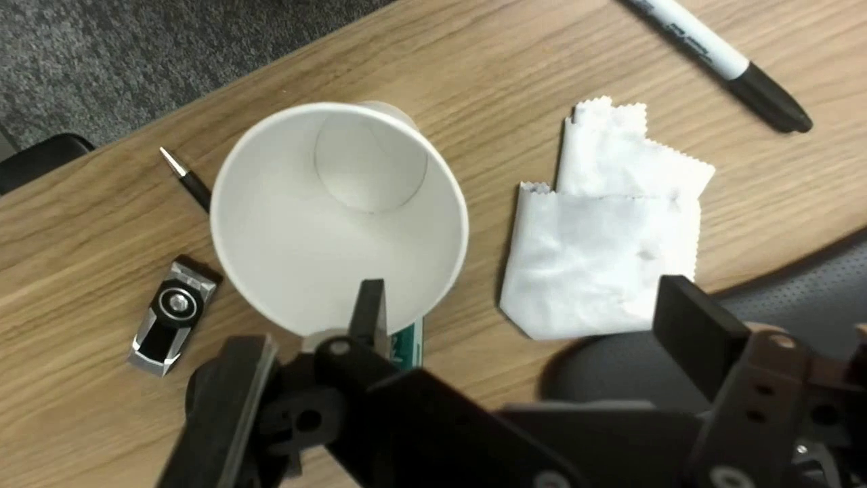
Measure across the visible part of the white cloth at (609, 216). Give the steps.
Real span ≈ 13.0 cm
Endpoints: (586, 335), (631, 104)
Span in pixels = √((631 - 586)² + (335 - 104)²) = 235 px
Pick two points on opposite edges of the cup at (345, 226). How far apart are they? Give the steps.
Real span ≈ 8.9 cm
Endpoints: (211, 206), (467, 246)
Span in pixels = √((467 - 211)² + (246 - 206)²) = 259 px
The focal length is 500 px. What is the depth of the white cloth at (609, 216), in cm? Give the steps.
Depth = focal length × real span / span in pixels = 500 × 13.0 / 235 = 27.7 cm
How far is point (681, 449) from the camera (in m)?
0.09
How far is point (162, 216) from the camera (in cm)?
28.4
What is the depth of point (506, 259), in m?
0.29
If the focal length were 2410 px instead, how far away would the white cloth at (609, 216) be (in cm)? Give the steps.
Depth = focal length × real span / span in pixels = 2410 × 13.0 / 235 = 133.3 cm
